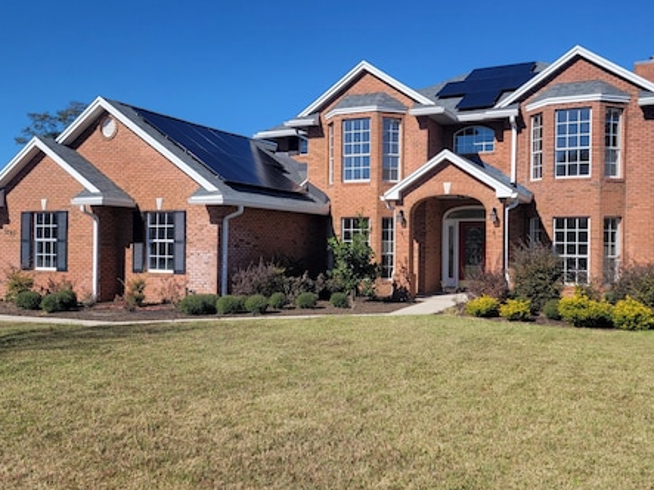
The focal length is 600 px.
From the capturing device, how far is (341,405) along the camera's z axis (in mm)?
6965

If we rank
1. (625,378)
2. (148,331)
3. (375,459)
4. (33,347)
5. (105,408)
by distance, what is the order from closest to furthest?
(375,459), (105,408), (625,378), (33,347), (148,331)

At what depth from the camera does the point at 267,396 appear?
24.0ft

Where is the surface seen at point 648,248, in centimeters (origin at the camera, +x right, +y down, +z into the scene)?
(963, 11, 1818)

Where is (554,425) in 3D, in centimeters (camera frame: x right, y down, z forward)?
(237, 189, 633)

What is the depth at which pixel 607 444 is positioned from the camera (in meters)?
5.80

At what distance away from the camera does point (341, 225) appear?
2078cm

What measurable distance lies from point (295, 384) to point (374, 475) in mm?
2972

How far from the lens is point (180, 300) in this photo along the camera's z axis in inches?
651

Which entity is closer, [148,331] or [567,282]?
[148,331]

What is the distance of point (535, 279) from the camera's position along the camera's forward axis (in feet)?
48.7

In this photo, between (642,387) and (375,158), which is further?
(375,158)

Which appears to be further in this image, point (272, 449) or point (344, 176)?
point (344, 176)

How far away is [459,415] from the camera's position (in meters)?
6.61

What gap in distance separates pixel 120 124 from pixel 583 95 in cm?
1407

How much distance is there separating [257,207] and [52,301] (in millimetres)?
6261

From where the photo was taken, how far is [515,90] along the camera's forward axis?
1987cm

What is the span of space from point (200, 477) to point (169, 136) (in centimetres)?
1518

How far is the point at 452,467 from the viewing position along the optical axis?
520 centimetres

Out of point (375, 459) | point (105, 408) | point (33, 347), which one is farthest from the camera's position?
point (33, 347)

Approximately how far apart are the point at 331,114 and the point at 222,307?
8.41 m

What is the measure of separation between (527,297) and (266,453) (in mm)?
10857

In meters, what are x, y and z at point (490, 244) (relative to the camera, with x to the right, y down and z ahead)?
(4.76, -0.02, 17.57)
